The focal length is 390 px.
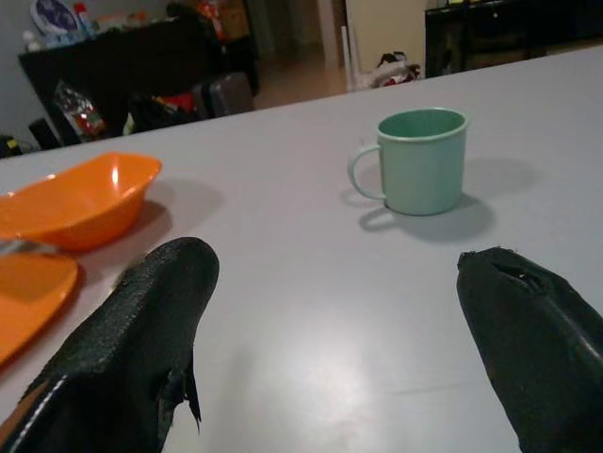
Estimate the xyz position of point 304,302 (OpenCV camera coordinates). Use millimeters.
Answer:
(0, 62, 308)

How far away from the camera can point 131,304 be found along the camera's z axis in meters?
0.07

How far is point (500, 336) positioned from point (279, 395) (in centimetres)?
19.3

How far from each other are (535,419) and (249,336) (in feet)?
0.78

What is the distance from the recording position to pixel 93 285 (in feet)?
1.23

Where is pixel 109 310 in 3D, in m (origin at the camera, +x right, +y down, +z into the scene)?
(-0.034, 0.015, 0.067)

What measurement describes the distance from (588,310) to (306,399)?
0.20 m

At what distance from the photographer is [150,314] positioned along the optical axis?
0.07 m

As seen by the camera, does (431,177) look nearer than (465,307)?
No

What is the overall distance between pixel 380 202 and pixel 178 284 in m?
0.34

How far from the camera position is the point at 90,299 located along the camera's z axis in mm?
358

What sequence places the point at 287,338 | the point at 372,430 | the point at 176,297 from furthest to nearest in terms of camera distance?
1. the point at 287,338
2. the point at 372,430
3. the point at 176,297

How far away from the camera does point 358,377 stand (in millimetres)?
244

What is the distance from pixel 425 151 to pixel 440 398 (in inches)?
7.82

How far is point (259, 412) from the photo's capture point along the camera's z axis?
0.24 m

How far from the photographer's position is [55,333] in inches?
12.89

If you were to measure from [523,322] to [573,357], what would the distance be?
11 mm

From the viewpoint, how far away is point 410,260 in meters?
0.33

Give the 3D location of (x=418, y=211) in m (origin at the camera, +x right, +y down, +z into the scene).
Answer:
(0.110, -0.013, 0.368)

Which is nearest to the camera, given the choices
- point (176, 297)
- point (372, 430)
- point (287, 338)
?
point (176, 297)

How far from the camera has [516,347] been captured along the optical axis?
7.5 centimetres

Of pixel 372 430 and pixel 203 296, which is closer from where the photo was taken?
pixel 203 296
